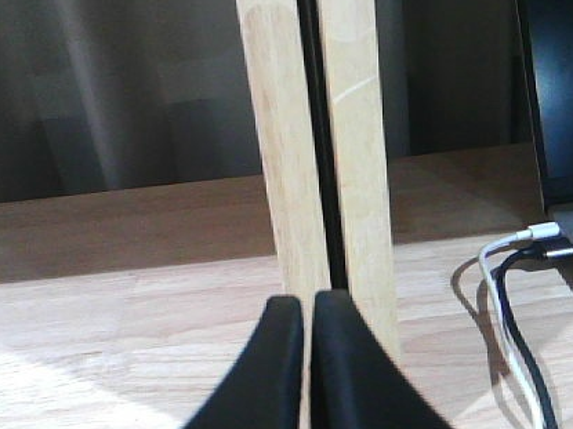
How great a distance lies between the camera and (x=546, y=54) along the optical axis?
42.8cm

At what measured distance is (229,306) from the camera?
41.6 centimetres

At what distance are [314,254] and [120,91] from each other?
425 millimetres

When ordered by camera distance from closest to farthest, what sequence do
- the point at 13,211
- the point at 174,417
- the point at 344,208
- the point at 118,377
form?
the point at 344,208
the point at 174,417
the point at 118,377
the point at 13,211

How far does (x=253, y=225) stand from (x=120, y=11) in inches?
9.31

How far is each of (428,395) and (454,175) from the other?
0.753ft

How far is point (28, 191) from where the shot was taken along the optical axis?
0.665 metres

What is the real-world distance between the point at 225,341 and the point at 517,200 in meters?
0.230

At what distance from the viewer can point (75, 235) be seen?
0.525m

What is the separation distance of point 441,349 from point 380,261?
4.89 inches

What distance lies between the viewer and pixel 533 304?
38.1cm

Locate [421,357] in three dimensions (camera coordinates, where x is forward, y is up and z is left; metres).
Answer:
(0.356, -0.074, -0.070)

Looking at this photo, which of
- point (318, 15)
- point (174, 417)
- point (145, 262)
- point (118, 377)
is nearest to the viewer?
point (318, 15)

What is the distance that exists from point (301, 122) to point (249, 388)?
0.471ft

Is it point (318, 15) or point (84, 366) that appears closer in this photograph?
point (318, 15)

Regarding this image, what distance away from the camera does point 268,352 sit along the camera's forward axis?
96 mm

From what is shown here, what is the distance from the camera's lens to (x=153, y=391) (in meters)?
0.362

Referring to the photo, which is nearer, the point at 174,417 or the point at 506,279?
the point at 174,417

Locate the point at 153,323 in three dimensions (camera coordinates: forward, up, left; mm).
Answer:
(412, -64, 78)

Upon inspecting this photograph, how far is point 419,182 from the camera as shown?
521mm

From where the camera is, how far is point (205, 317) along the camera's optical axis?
41.1cm

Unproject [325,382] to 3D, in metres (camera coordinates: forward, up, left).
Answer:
(0.092, -0.022, -0.005)

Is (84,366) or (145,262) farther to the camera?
(145,262)
